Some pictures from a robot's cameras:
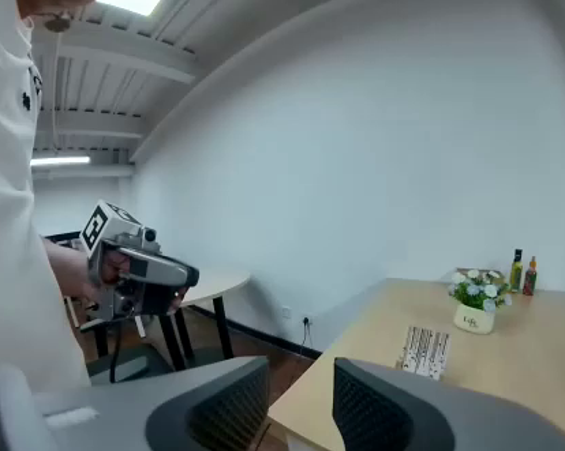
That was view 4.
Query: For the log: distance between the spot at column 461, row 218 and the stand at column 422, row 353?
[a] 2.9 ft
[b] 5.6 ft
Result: [a]
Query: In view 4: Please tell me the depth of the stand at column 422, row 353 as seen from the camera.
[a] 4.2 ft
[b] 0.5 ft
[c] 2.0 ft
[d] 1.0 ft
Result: [d]
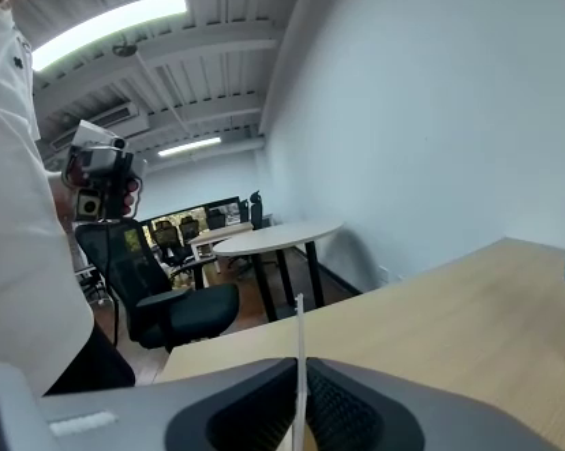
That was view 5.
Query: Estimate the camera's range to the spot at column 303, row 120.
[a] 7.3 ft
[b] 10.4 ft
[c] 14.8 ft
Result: [a]
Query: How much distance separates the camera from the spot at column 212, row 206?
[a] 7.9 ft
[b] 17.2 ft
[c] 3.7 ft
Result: [b]
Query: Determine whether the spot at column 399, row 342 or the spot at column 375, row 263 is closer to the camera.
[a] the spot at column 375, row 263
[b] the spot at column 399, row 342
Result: [b]
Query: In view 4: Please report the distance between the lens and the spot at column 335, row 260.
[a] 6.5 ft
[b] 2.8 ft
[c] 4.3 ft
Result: [c]
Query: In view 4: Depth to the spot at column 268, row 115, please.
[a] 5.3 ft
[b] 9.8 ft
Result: [a]
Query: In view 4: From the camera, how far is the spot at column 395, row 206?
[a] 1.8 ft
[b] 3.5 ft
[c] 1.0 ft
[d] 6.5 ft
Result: [b]
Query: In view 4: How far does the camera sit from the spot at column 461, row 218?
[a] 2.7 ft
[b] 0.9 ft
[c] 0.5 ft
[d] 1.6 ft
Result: [a]
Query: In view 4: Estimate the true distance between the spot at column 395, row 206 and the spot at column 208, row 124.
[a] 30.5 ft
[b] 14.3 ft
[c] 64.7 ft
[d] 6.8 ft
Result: [d]
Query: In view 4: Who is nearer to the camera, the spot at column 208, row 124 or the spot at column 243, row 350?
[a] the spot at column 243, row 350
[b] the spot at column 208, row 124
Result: [a]
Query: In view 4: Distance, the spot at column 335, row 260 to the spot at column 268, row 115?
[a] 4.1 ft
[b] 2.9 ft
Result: [a]
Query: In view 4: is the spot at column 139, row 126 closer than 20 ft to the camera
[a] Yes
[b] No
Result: [a]
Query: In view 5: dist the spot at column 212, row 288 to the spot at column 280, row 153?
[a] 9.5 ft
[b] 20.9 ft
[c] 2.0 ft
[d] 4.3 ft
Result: [a]
